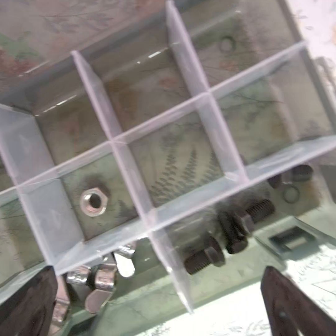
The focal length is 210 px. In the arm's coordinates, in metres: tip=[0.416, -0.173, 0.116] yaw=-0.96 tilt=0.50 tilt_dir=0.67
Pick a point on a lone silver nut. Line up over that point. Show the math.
Lone silver nut: at (94, 202)
Where the gripper would land: (166, 215)
Gap right in the image ~ -0.067 m
Gap up in the image ~ 0.012 m
Image right, in the arm's axes = (cos(yaw), sin(yaw)) = (cos(-0.96), sin(-0.96)) = (0.574, -0.819)
Image up, in the arm's axes = (-sin(yaw), cos(yaw)) = (0.819, 0.574)
Move = gap right * image right + gap up * image up = -0.067 * (0.574, -0.819) + 0.012 * (0.819, 0.574) = (-0.029, 0.062) m
Target = tip + move = (0.416, -0.173) + (-0.029, 0.062) = (0.387, -0.111) m
Length of the move = sqrt((-0.029)**2 + 0.062**2) = 0.068 m
Lined up already (within 0.02 m)? 0.068 >= 0.02, so no
